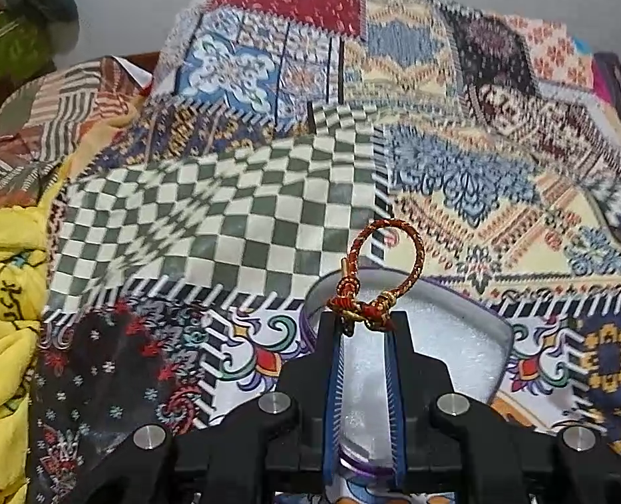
1. Is point column 429, row 269 set back farther from the camera than point column 126, row 49? Return JSON.
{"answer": false}
2. Point column 311, row 247 or point column 418, row 110, which one's closer? Return JSON.
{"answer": "point column 311, row 247"}
3. Give me the range from the camera to point column 39, row 236. Measure in millimetres. Return JSON.
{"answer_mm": 341}
4. Estimate depth: point column 424, row 320. Measure in millimetres. Return JSON.
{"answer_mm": 192}
5. Where along the depth axis is point column 176, row 402, counting from the camera? Measure in millimetres. Return JSON.
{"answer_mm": 191}
